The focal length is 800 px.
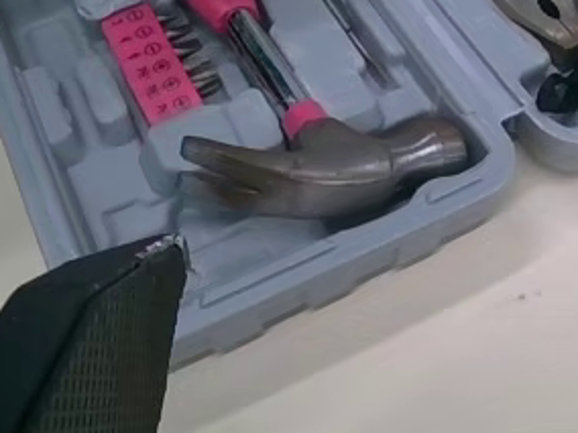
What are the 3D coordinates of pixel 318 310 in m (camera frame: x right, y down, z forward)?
(0.008, 0.024, 0.210)

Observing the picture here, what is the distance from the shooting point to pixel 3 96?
9.21 inches

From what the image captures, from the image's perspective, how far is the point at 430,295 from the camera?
0.681 ft

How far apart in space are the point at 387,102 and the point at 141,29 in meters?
0.08

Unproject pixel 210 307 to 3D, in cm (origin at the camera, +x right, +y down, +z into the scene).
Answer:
(-1.8, 2.1, 19.5)

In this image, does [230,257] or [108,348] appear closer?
[108,348]

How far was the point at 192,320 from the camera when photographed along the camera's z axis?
0.634ft

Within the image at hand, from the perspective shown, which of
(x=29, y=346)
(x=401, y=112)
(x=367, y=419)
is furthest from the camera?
(x=401, y=112)

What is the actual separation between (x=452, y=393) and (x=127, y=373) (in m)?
0.12

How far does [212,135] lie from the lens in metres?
0.22

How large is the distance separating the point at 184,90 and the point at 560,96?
0.356 feet

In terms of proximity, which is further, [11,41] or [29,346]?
[11,41]

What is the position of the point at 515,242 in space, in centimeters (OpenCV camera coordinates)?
(6.2, 0.7, 21.3)

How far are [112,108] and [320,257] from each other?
7.7 centimetres

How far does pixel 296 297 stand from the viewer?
0.659ft

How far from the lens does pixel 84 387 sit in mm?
73

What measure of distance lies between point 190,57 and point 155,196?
0.156 ft

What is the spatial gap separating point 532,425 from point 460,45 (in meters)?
0.11

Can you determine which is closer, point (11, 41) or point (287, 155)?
point (287, 155)

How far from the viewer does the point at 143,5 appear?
0.25 metres

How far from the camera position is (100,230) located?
21.9 cm

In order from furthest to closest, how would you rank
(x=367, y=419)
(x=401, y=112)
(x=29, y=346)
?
(x=401, y=112) → (x=367, y=419) → (x=29, y=346)

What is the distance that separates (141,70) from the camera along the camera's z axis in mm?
239
